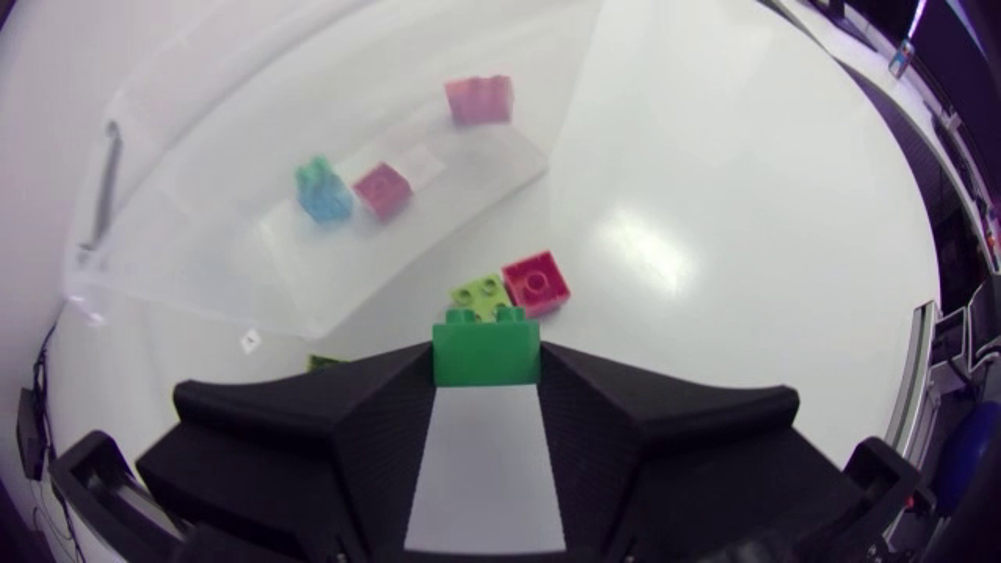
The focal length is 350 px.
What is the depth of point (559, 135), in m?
0.284
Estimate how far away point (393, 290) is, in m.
0.235
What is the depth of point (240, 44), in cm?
34.5
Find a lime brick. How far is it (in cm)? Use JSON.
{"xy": [476, 293], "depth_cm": 21.0}
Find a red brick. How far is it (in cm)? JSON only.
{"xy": [534, 282], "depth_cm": 21.3}
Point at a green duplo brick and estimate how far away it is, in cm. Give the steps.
Location: (487, 344)
Endpoints: (485, 322), (487, 386)
Span in pixels = √((487 − 485)² + (386 − 322)²) = 64 px
Actual span ≈ 1.9 cm
Depth = focal length × actual span ÷ span in pixels = 350 × 1.9 ÷ 64 = 10.4 cm
